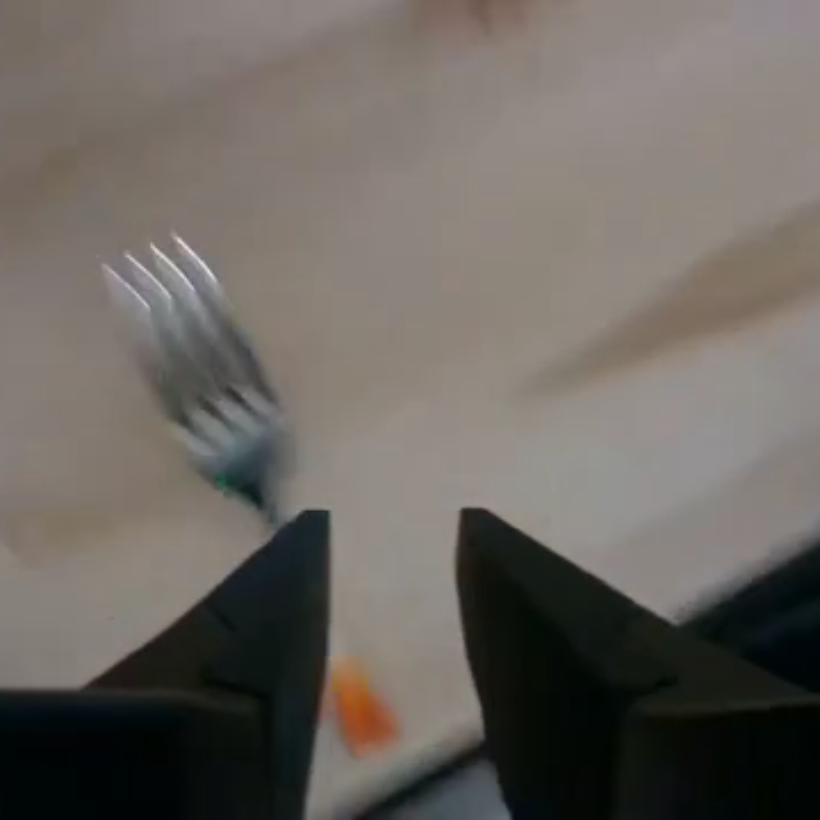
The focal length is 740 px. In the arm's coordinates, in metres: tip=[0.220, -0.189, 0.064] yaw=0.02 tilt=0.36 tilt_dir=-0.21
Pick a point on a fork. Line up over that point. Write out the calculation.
Fork: pixel (192, 351)
Where the gripper would land: (268, 367)
Gap right in the picture ≈ -0.018 m
Gap up in the picture ≈ 0.006 m
Picture right, in the arm's axes = (cos(yaw), sin(yaw)) = (cos(0.02), sin(0.02)) = (1.000, 0.020)
Picture up, in the arm's axes = (-sin(yaw), cos(yaw)) = (-0.020, 1.000)
Move = gap right × picture right + gap up × picture up = -0.018 × (1.000, 0.020) + 0.006 × (-0.020, 1.000) = (-0.018, 0.006) m
New position = tip + move = (0.220, -0.189) + (-0.018, 0.006) = (0.202, -0.183) m
Distance to move = √((-0.018)² + 0.006²) = 0.019 m
Already lined up (within 0.02 m)? 0.019 < 0.02, so yes
